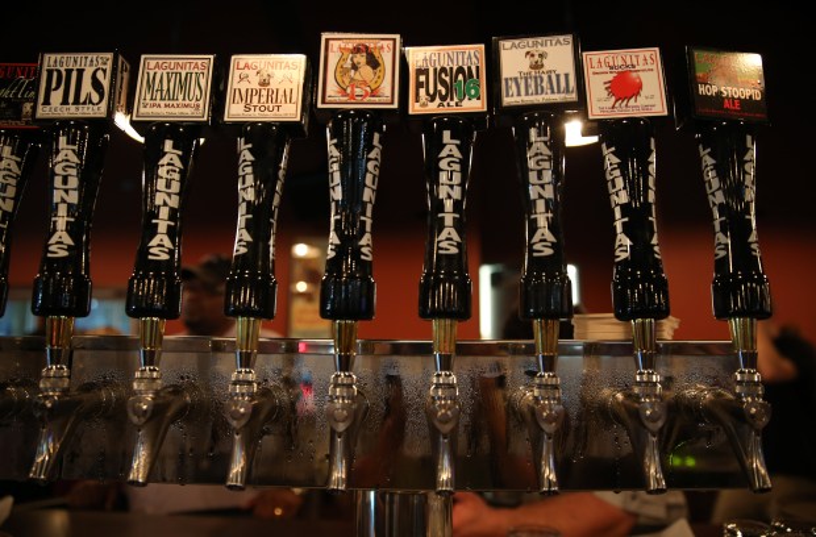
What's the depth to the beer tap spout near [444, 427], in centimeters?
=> Close to 66.0 centimeters.
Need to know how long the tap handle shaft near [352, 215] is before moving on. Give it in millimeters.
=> 185 millimeters, roughly.
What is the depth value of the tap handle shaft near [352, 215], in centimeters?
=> Close to 70.7 centimeters.
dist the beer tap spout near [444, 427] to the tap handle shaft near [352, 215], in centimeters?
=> Close to 20.0 centimeters.
